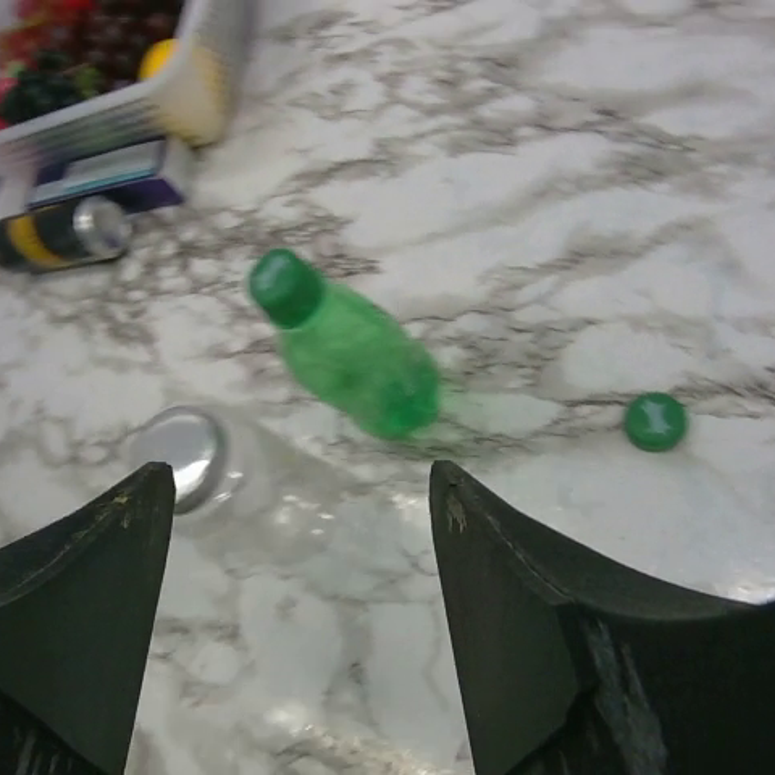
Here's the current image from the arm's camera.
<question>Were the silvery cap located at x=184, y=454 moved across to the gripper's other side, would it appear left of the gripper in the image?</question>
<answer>no</answer>
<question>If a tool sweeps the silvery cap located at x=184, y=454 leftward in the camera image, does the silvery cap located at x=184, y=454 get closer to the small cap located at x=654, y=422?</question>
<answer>no</answer>
